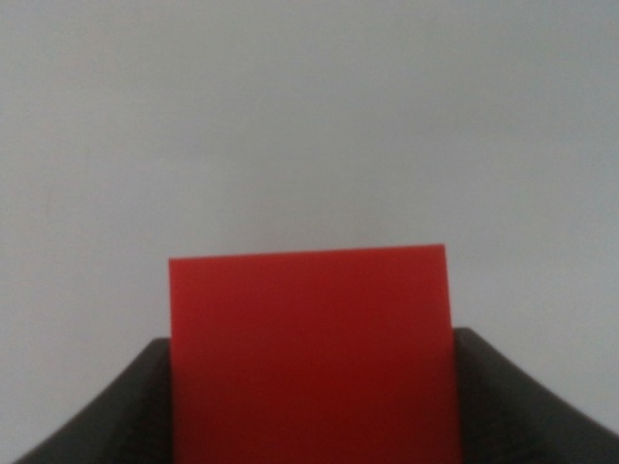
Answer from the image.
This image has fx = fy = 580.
When you look at this photo, can you tell me which of the two, pixel <383, 124> or pixel <323, 331>, is positioned farther away from the camera that took it?
pixel <383, 124>
Between pixel <464, 378> and pixel <611, 165>, how far is it (inches)?
6.7 inches
For pixel <85, 253> and pixel <464, 378>, which is farther from the camera?
pixel <85, 253>
From where this photo was taken, how far away is pixel <489, 404> (inches)?
3.6 inches
Is pixel <611, 165> more in the foreground than pixel <386, 365>? Reply YES or NO.
NO
what's the real distance pixel <85, 253> to pixel <386, 365>
Answer in inches.
5.2 inches
